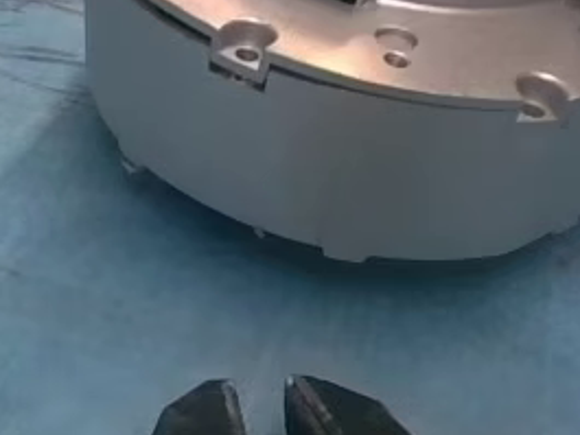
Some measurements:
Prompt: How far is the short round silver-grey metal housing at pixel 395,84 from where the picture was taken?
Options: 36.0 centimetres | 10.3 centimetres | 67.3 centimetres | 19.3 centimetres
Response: 10.3 centimetres

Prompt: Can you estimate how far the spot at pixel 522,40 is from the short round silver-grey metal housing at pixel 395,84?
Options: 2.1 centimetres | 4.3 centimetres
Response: 2.1 centimetres

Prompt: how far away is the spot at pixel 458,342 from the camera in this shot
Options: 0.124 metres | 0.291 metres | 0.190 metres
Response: 0.124 metres

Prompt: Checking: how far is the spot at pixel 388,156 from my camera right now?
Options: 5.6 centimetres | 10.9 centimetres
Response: 10.9 centimetres

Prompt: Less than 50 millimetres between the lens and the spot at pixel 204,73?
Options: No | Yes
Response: No

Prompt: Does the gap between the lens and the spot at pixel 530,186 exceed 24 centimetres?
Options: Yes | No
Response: No

